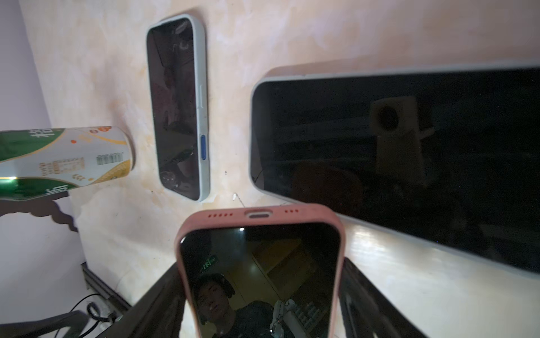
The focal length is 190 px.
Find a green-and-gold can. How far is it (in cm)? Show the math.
Position in the image: (51, 161)
Edges: (63, 128), (67, 189)
Size in the image = sqrt((67 - 63)^2 + (189 - 128)^2) = 61 px
Physical size ≈ 6.2 cm
Distance = focal length * physical size / size in the image = 190 * 6.2 / 61 = 19.3 cm
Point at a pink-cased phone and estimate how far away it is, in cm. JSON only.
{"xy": [293, 214], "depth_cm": 7.7}
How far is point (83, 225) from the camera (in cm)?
46.9
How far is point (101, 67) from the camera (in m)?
0.26
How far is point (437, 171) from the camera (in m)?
0.08
